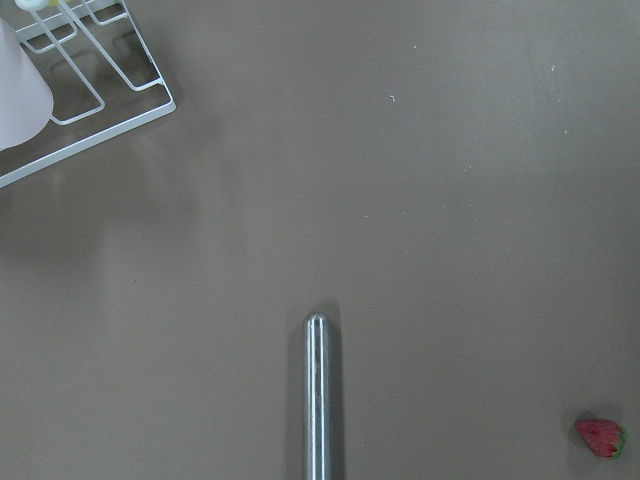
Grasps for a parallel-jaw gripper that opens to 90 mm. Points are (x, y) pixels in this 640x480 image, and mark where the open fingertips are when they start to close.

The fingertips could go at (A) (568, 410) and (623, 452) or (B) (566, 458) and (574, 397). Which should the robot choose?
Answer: A

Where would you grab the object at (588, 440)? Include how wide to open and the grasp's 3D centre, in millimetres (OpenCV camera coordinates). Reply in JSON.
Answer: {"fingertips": [[589, 464], [598, 404]], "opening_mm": 51, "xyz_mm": [236, 166, 400]}

